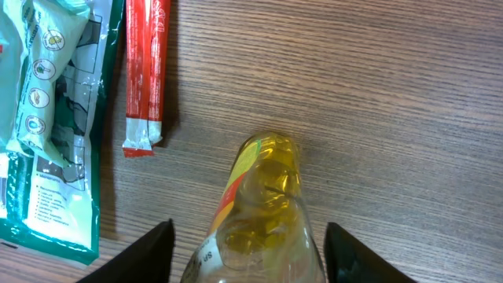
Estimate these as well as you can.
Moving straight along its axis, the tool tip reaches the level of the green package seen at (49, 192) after 105 mm.
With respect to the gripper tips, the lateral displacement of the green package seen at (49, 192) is 171 mm to the left.
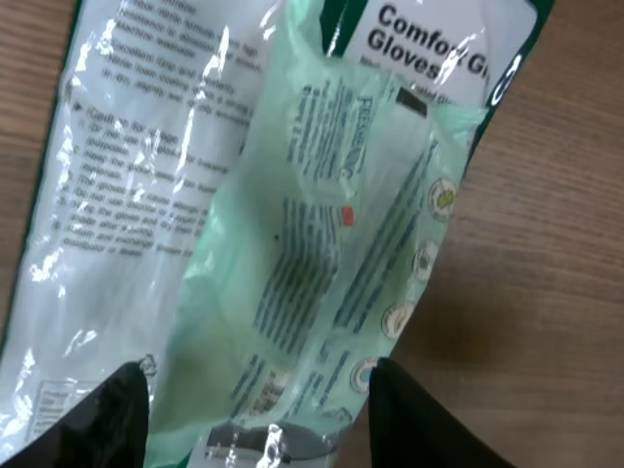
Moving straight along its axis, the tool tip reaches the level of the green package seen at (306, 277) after 21 mm.
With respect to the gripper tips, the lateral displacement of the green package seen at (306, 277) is 13 mm to the right.
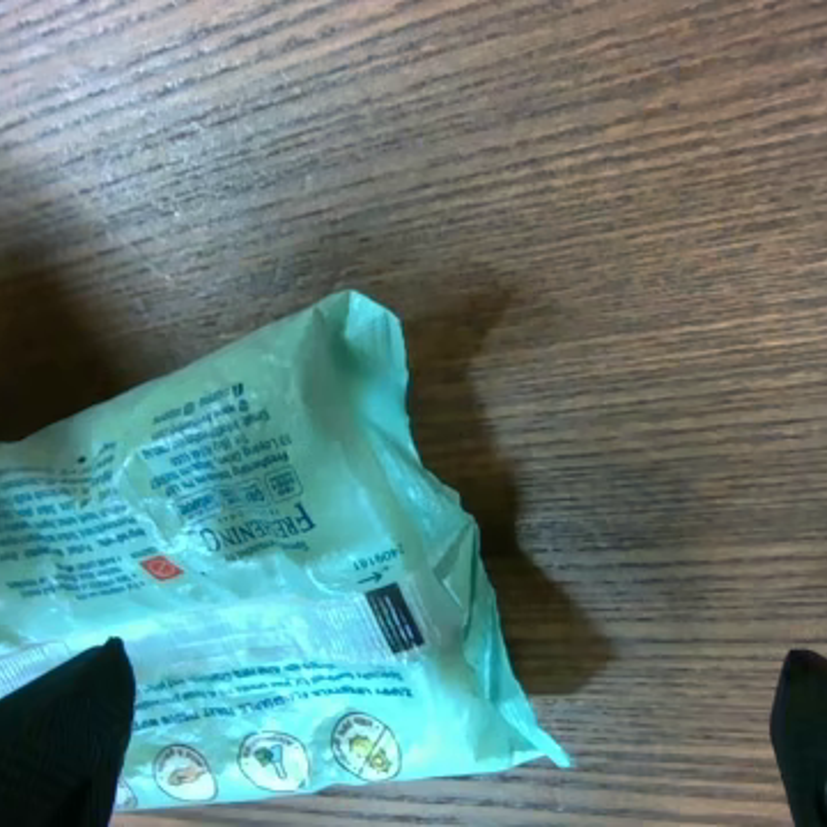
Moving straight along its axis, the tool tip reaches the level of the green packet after 20 mm.
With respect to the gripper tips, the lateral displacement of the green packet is 34 mm to the left.
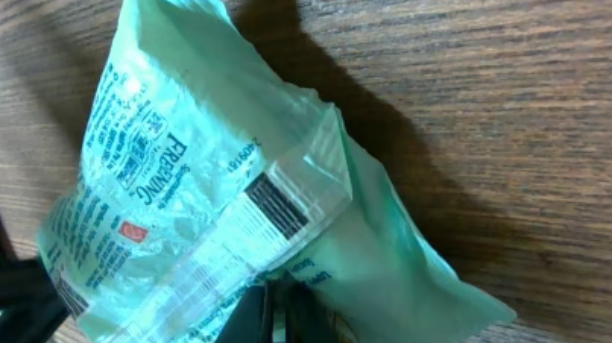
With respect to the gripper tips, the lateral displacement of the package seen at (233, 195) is 8 mm to the left.
